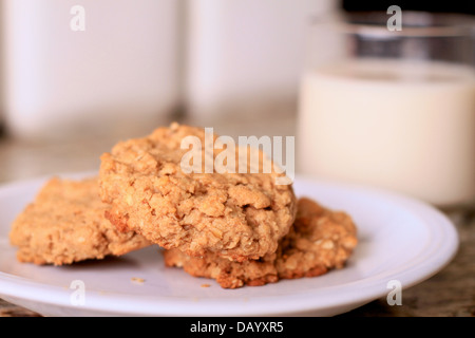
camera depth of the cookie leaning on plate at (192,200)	16.0 inches
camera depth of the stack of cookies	15.9 inches
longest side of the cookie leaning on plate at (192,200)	2.9 inches
